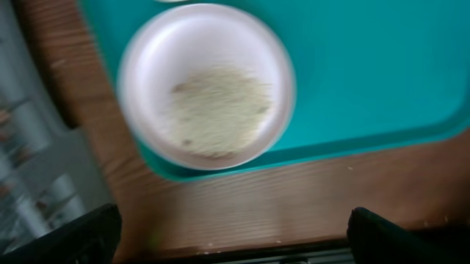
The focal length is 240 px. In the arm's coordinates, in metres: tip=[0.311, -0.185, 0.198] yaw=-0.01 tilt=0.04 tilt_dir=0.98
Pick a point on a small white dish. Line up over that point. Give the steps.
Small white dish: pixel (200, 36)
Where the gripper would land: (231, 92)
Offset right in the picture ≈ -0.033 m
Offset up in the picture ≈ 0.061 m
Picture right, in the arm's axes = (cos(yaw), sin(yaw)) = (cos(-0.01), sin(-0.01)) = (1.000, -0.010)
Picture up, in the arm's axes = (-sin(yaw), cos(yaw)) = (0.010, 1.000)
Move = offset right × picture right + offset up × picture up = -0.033 × (1.000, -0.010) + 0.061 × (0.010, 1.000) = (-0.032, 0.061) m
Goal = tip + move = (0.311, -0.185) + (-0.032, 0.061) = (0.279, -0.124) m
Length of the move = √((-0.032)² + 0.061²) = 0.069 m
Lined up before the move (within 0.02 m)? 0.069 ≥ 0.02, so no
